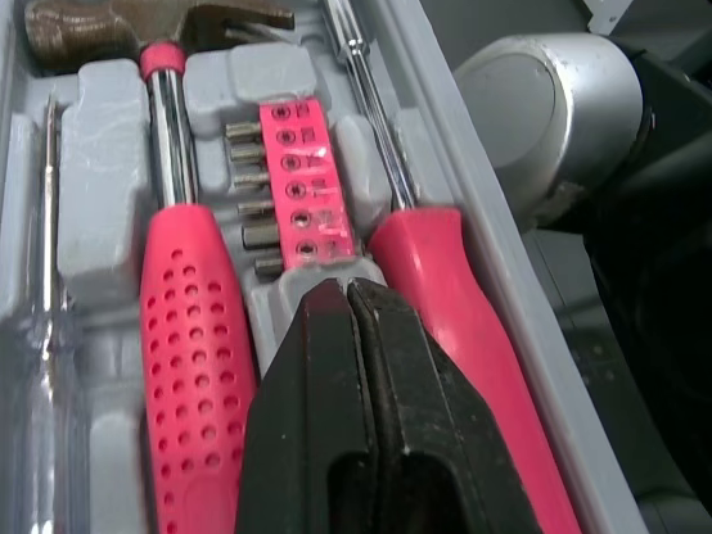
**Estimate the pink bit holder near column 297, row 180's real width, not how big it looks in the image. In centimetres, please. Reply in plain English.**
The width across the pink bit holder near column 297, row 180 works out to 1.6 centimetres.

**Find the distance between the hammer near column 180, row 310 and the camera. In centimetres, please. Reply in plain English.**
Seen from the camera, the hammer near column 180, row 310 lies at a depth of 10.1 centimetres.

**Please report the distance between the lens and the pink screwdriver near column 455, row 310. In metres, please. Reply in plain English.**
Looking through the camera, the pink screwdriver near column 455, row 310 is about 0.098 metres away.

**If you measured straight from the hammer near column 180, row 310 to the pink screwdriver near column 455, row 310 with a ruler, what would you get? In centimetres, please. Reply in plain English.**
The real-world distance between the hammer near column 180, row 310 and the pink screwdriver near column 455, row 310 is approximately 5.4 centimetres.

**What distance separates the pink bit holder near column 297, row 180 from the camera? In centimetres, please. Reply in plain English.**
The pink bit holder near column 297, row 180 has a depth from the camera of 11.8 centimetres.

